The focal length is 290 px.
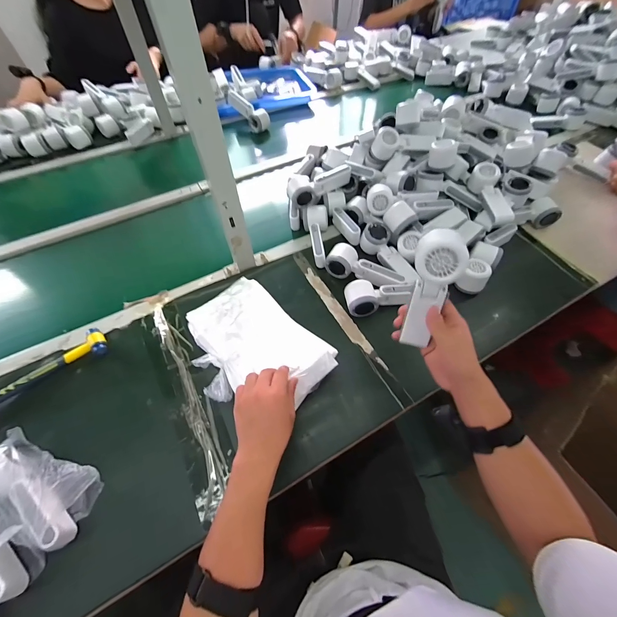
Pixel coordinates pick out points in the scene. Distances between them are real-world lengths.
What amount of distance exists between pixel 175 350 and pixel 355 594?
1.576 feet

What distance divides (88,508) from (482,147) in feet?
3.627

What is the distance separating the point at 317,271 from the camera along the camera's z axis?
650mm

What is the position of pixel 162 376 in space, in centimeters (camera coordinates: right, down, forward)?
(-26.5, 12.3, 52.5)

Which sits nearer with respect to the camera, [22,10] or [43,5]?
[43,5]

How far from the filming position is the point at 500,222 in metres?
0.631

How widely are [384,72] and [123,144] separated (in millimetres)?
1086

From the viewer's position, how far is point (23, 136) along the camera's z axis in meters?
0.878

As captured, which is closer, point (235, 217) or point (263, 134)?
point (235, 217)

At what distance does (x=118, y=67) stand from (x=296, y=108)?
735 millimetres

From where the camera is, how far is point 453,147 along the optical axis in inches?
26.20

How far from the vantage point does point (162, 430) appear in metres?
0.475

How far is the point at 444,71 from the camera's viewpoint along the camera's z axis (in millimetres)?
1179

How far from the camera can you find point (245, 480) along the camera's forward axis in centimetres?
34.0

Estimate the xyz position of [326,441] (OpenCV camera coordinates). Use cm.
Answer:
(2.9, 21.6, 47.0)

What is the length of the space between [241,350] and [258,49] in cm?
142.7

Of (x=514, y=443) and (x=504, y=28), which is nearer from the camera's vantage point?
(x=514, y=443)

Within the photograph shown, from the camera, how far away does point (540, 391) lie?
115.5 cm

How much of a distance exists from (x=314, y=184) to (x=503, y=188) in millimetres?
452

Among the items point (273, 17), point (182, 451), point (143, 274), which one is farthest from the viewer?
point (273, 17)

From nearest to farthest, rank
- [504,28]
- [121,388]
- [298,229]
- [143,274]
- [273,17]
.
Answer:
[121,388], [298,229], [143,274], [504,28], [273,17]

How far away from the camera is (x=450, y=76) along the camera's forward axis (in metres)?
1.164

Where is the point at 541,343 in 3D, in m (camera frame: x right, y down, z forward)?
(0.878, 0.131, 1.094)
